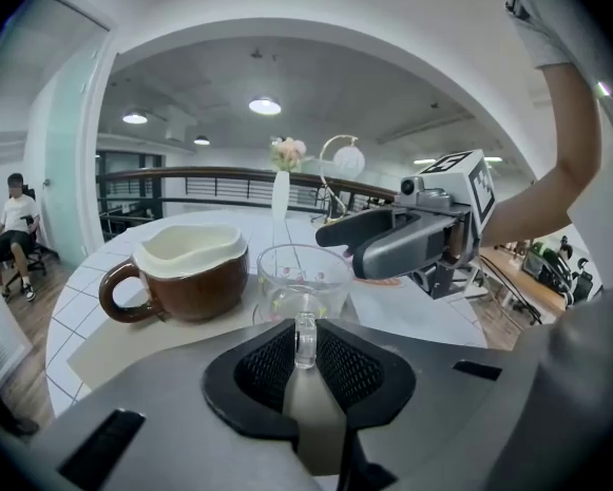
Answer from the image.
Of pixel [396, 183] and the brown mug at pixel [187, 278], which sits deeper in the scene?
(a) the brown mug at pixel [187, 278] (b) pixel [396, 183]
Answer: b
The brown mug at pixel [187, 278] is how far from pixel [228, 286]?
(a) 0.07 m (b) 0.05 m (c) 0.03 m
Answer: c
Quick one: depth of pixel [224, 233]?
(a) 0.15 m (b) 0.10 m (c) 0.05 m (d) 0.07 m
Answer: a
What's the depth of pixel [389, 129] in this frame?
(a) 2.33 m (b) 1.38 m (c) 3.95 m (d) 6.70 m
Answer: c
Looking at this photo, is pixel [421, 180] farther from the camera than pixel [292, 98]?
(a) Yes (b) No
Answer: b
